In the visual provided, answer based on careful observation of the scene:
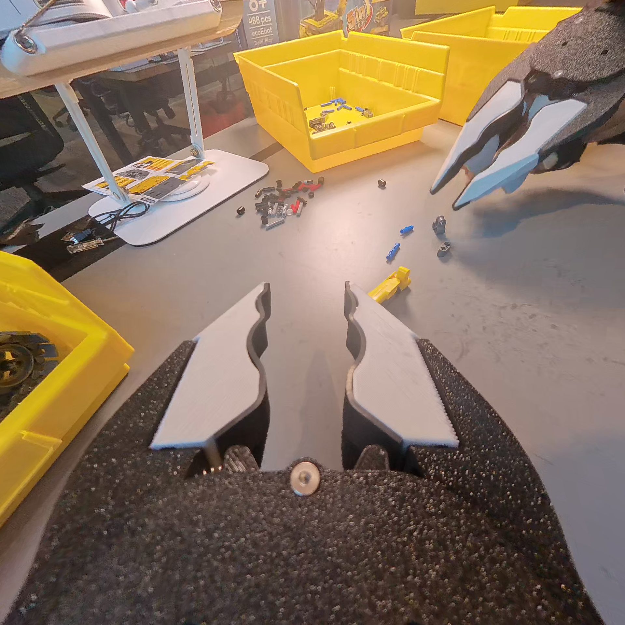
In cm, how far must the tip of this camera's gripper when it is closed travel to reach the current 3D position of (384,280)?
9.1

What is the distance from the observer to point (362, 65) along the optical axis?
1.526 feet

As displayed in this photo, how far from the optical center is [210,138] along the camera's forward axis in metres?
0.499

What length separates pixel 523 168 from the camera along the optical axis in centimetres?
21.4

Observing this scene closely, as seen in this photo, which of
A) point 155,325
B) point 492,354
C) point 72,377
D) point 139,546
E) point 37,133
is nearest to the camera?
point 139,546

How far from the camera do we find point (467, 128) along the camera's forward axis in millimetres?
241

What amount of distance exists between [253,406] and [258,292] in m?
0.064

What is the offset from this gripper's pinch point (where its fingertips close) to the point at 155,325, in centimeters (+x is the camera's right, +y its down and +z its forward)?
(-14.0, 2.6, 8.1)

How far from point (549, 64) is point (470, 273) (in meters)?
0.170

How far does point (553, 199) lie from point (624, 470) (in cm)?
27.5

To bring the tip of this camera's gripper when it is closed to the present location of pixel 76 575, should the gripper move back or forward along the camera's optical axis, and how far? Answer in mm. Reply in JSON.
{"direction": "back", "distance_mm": 110}

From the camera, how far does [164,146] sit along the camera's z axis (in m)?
2.032

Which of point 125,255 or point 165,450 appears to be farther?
point 125,255

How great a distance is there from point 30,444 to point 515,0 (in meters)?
1.168

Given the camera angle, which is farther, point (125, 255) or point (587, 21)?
point (125, 255)

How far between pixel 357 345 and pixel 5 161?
6.887 ft

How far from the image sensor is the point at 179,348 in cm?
9.1

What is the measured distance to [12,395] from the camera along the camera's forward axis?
7.51 inches

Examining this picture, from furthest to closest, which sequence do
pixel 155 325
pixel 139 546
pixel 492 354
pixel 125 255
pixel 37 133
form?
1. pixel 37 133
2. pixel 125 255
3. pixel 155 325
4. pixel 492 354
5. pixel 139 546

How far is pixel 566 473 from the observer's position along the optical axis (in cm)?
14.3

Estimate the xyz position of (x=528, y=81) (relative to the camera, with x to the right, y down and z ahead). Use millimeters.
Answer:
(182, -195, 222)

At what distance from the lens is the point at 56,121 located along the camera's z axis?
10.011 feet

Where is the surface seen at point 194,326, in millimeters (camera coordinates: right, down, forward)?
(-103, 12, 229)

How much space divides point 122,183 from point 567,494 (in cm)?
59.4

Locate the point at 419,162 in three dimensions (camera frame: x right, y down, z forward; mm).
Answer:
(150, -211, 368)

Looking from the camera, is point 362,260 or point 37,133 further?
point 37,133

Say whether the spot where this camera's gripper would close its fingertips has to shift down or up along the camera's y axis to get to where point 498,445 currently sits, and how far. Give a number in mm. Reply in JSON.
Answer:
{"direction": "down", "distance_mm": 46}
